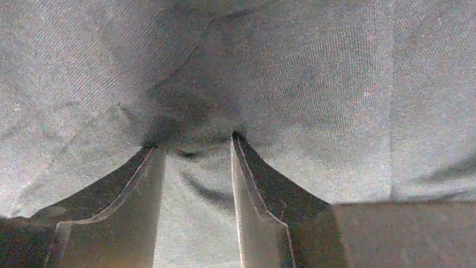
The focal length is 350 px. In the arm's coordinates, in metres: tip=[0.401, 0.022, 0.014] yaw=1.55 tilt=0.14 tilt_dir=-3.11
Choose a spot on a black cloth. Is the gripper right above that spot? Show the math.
Black cloth: pixel (106, 19)
Going straight down, the gripper lands at: (196, 143)
Error right in the picture ≈ -0.026 m
Error up in the picture ≈ 0.060 m
Picture right, in the arm's axes = (cos(yaw), sin(yaw)) = (cos(1.55), sin(1.55)) = (0.021, 1.000)
Picture up, in the arm's axes = (-sin(yaw), cos(yaw)) = (-1.000, 0.021)
Move = error right × picture right + error up × picture up = -0.026 × (0.021, 1.000) + 0.060 × (-1.000, 0.021) = (-0.061, -0.025) m
Goal = tip + move = (0.401, 0.022) + (-0.061, -0.025) = (0.340, -0.003) m
Distance to move = √((-0.061)² + (-0.025)²) = 0.066 m
Lined up (within 0.02 m)? 0.066 ≥ 0.02, so no
